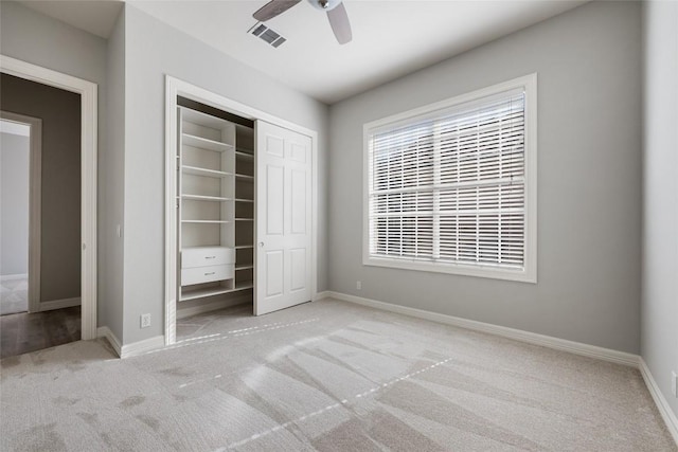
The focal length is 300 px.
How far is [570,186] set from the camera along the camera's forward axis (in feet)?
8.64

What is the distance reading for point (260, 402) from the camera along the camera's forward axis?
1871mm

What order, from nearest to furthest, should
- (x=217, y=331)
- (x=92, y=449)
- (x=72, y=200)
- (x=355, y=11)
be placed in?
(x=92, y=449) → (x=355, y=11) → (x=217, y=331) → (x=72, y=200)

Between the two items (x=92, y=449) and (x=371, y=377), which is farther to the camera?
(x=371, y=377)

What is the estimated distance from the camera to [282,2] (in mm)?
2082

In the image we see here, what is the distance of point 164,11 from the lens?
2689mm

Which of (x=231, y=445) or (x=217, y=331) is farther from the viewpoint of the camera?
(x=217, y=331)

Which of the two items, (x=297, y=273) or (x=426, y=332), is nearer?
(x=426, y=332)

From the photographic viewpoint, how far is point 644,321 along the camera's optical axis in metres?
2.23

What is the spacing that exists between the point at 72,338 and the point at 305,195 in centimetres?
300

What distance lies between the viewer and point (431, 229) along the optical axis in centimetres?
362

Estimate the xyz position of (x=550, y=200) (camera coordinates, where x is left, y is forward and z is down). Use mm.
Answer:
(-1935, 2736, -233)

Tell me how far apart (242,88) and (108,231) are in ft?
6.91

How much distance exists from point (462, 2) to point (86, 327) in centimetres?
457

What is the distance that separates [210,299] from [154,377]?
1889mm

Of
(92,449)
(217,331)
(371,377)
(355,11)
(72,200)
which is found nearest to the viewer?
(92,449)

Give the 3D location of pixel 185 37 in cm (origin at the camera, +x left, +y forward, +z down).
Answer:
(154, 300, -190)

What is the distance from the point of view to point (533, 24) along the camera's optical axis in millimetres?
2842

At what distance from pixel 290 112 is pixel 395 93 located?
1439 mm

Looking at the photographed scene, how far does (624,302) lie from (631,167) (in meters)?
1.07

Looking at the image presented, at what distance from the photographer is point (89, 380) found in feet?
6.99

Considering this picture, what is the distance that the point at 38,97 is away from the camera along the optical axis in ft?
12.7

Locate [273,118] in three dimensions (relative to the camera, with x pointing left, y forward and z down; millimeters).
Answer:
(846, 3881, -1403)
